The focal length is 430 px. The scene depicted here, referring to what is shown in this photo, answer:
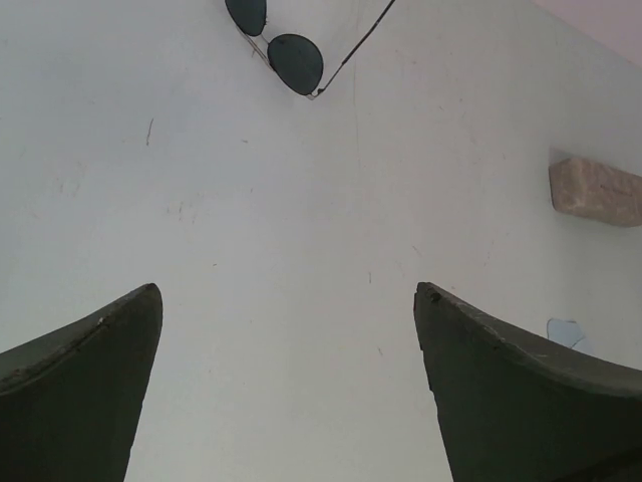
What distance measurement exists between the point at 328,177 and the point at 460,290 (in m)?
0.191

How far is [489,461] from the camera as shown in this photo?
0.318 ft

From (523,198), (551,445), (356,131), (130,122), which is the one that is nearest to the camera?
(551,445)

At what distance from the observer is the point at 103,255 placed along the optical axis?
319 millimetres

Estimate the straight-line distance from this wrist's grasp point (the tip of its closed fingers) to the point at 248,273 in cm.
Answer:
22.6

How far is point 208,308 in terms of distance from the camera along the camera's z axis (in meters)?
0.348

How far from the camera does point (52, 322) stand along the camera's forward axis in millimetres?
294

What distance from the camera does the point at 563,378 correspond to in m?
0.073

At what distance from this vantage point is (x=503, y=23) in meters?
0.616

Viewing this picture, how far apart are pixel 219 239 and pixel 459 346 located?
28.1 cm

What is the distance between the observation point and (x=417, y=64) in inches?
20.54

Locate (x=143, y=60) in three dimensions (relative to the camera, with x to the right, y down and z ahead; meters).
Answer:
(-0.155, -0.157, 0.366)

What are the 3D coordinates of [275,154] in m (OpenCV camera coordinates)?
(-0.044, -0.082, 0.406)

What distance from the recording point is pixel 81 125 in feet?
1.084

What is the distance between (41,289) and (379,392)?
0.297 metres

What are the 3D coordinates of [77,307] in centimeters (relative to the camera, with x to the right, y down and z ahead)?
(-17.9, 4.9, 30.3)

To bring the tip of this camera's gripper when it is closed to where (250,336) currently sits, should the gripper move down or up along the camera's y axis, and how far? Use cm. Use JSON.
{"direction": "down", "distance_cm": 6.2}

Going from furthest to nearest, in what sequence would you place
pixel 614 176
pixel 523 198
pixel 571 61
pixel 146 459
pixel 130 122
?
pixel 571 61 > pixel 614 176 > pixel 523 198 > pixel 130 122 > pixel 146 459

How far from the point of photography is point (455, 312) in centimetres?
11.7

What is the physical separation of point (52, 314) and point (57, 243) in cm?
5.2

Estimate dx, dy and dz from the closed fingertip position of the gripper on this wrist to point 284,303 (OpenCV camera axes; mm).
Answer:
(-21, 37, 230)

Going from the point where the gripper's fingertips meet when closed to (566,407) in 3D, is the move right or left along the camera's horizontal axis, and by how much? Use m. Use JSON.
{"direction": "right", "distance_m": 0.050}

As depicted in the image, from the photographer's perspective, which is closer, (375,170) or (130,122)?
(130,122)

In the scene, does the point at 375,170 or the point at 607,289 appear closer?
the point at 375,170

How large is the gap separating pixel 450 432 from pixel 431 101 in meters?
0.464

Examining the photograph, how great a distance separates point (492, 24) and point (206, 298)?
1.773ft
